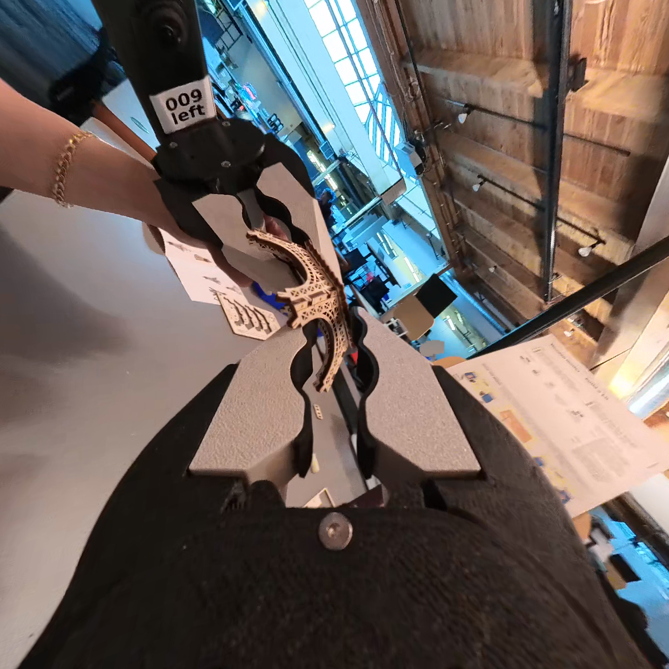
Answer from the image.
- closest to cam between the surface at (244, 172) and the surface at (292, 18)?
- The surface at (244, 172)
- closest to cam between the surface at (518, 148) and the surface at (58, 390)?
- The surface at (58, 390)
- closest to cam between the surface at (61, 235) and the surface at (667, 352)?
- The surface at (61, 235)
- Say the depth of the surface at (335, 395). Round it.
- 0.69 m
